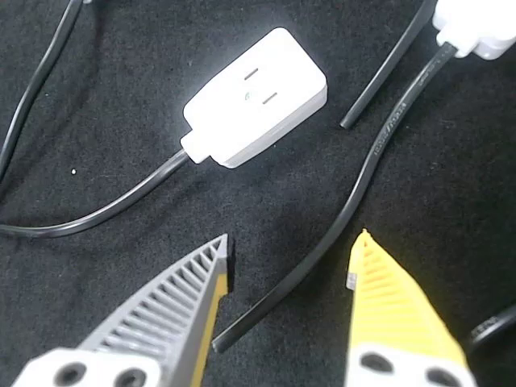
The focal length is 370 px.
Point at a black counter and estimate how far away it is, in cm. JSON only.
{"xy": [121, 64], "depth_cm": 17.2}
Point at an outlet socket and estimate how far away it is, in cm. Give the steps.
Pixel: (254, 97)
Edge pixels: (189, 155), (310, 57)
Span in the image = √((310 − 189)² + (155 − 57)²) = 156 px
Actual span ≈ 5.6 cm
Distance = focal length × actual span / span in the image = 370 × 5.6 / 156 = 13.3 cm
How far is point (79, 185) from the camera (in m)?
0.169
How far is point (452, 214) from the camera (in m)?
0.128
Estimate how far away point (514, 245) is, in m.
0.122
